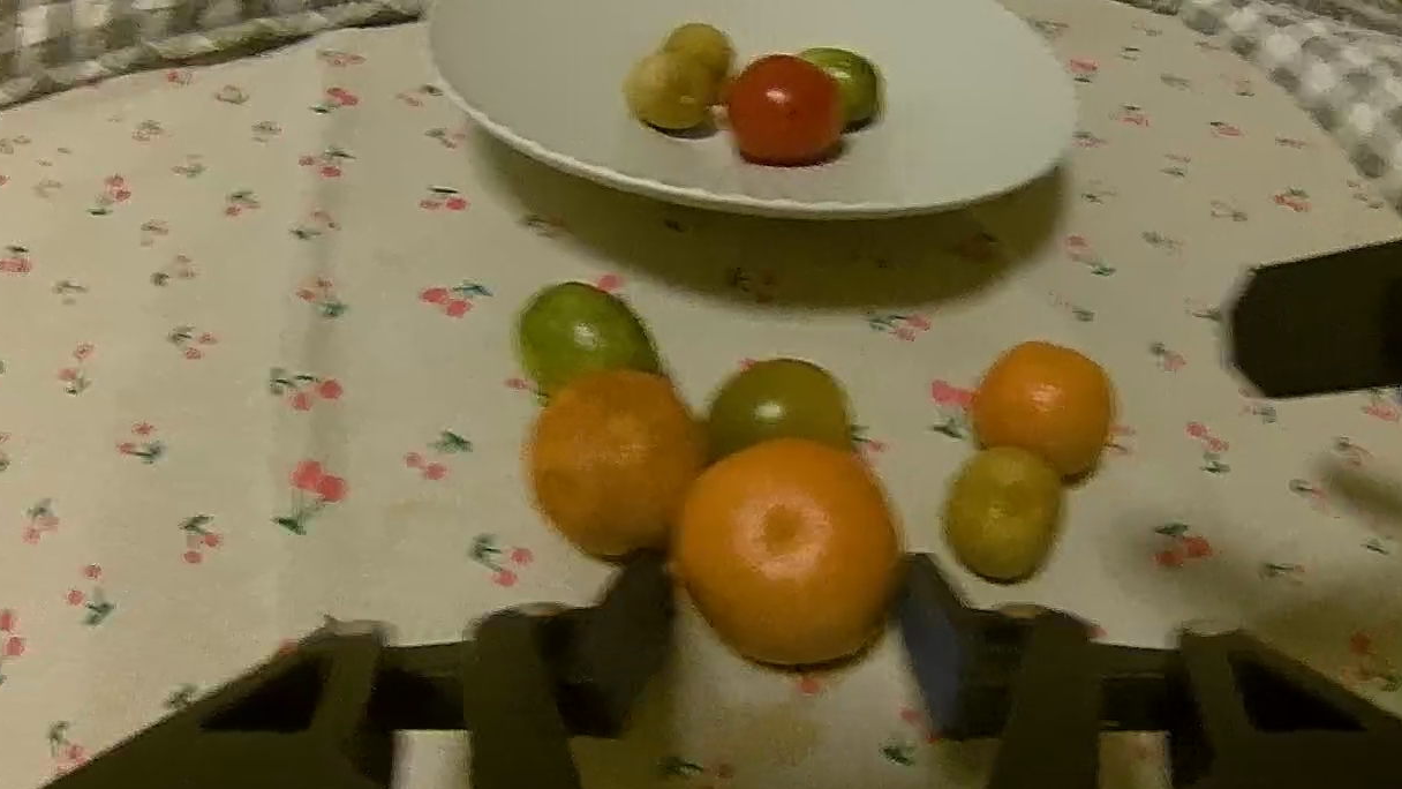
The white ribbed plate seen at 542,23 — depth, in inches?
Around 10.8in
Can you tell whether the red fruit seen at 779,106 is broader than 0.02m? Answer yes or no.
Yes
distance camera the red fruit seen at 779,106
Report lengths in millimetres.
Around 248mm
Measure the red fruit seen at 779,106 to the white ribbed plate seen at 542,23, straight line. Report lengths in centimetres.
Around 9.7cm
